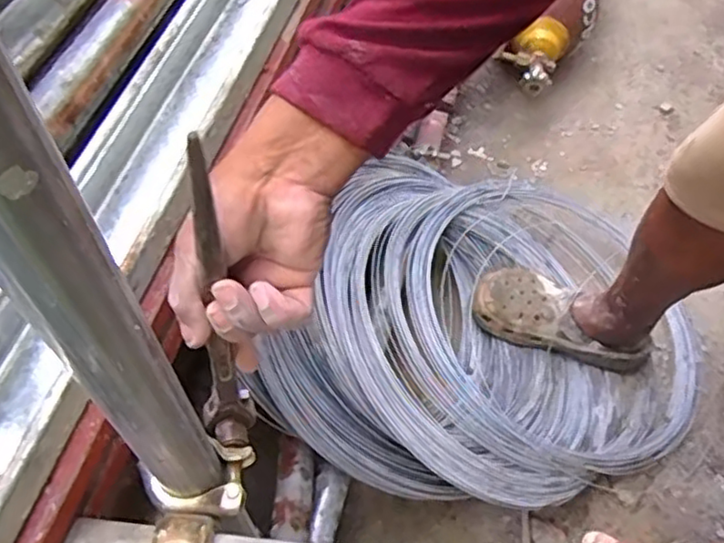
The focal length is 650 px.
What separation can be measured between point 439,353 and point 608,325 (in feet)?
0.85

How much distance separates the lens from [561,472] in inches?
36.31

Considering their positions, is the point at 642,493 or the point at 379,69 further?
the point at 642,493

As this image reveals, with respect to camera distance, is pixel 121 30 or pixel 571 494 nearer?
pixel 121 30

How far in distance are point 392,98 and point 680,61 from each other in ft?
4.81

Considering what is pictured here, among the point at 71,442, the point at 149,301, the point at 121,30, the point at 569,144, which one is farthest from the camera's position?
the point at 569,144

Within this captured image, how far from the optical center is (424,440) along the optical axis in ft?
2.73

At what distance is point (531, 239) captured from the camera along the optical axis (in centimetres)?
115.5

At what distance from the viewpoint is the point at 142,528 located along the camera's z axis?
463 mm

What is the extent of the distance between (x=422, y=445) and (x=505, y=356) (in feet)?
1.00

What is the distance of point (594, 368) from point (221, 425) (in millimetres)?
749

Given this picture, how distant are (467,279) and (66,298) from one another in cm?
91.5

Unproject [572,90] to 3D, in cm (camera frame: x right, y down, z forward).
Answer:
(46.3, -39.9, 147.2)

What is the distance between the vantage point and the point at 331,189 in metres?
0.39

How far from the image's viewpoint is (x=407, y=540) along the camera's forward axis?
3.055 feet

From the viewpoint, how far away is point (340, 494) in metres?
0.85

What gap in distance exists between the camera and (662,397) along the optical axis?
106.3 cm

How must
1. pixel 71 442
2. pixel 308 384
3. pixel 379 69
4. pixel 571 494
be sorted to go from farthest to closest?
pixel 571 494
pixel 308 384
pixel 71 442
pixel 379 69

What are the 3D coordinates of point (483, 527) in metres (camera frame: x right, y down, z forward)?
(0.171, 0.363, 0.937)

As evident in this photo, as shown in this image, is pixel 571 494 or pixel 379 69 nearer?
pixel 379 69

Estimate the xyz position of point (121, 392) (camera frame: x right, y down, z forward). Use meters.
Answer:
(-0.124, 0.062, 0.331)

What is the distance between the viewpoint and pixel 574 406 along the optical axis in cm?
103.1

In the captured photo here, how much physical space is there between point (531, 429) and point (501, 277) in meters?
0.25
